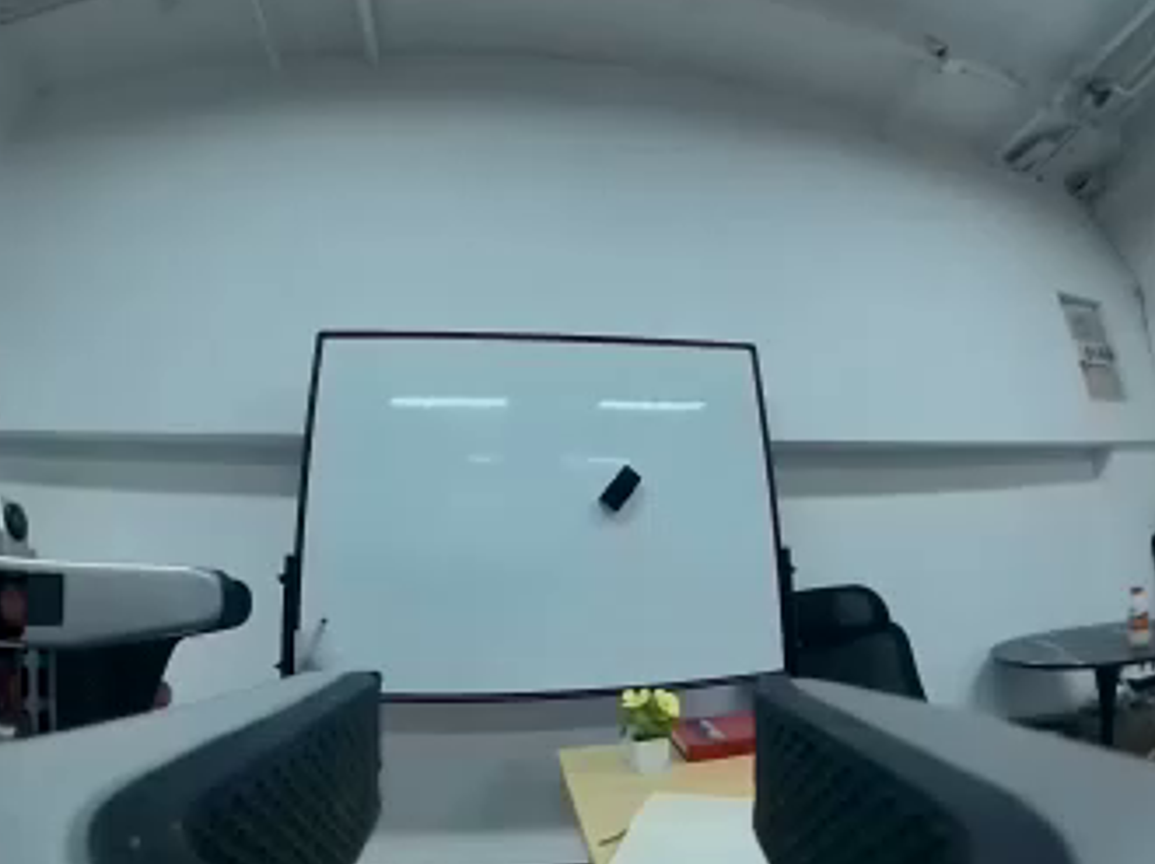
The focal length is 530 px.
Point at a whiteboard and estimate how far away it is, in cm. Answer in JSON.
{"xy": [463, 564], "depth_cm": 121.9}
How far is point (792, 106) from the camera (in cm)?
211.0
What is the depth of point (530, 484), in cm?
129.3
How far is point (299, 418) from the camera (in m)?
1.445
